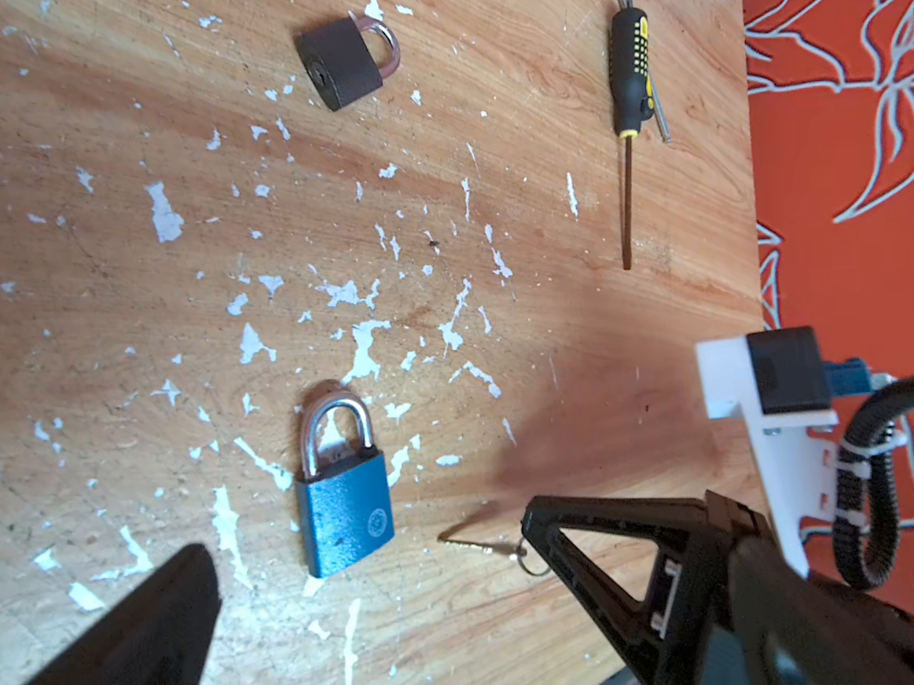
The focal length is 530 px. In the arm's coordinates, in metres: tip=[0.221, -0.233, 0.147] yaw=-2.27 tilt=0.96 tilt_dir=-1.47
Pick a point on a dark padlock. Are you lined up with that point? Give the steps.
Dark padlock: pixel (344, 74)
Going straight down, the gripper lands at: (195, 469)
Error right in the picture ≈ 0.045 m
Error up in the picture ≈ 0.153 m
Picture right, in the arm's axes = (cos(yaw), sin(yaw)) = (cos(-2.27), sin(-2.27)) = (-0.644, -0.765)
Picture up, in the arm's axes = (-sin(yaw), cos(yaw)) = (0.765, -0.644)
Move = error right * picture right + error up * picture up = 0.045 * (-0.644, -0.765) + 0.153 * (0.765, -0.644) = (0.088, -0.133) m
Goal = tip + move = (0.221, -0.233) + (0.088, -0.133) = (0.309, -0.366) m
Distance to move = sqrt(0.088^2 + (-0.133)^2) = 0.159 m
Lined up (within 0.02 m)? 0.159 >= 0.02, so no
